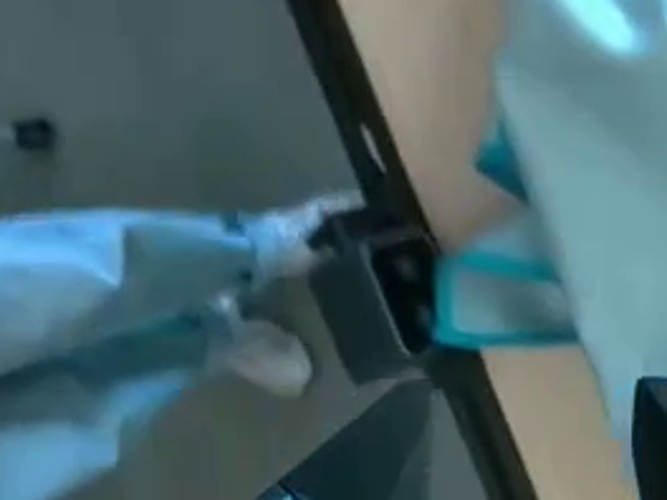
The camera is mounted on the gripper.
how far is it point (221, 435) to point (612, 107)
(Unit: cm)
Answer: Around 138.0 cm, point to point.
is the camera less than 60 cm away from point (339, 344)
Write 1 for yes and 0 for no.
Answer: 1
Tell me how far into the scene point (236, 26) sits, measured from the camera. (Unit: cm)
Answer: Its depth is about 135.4 cm.
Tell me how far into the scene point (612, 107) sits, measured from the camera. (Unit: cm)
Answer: Somewhere near 22.5 cm.
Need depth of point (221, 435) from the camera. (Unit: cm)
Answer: Point (221, 435) sits about 152.4 cm away.
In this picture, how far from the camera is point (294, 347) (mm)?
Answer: Roughly 1378 mm from the viewpoint.
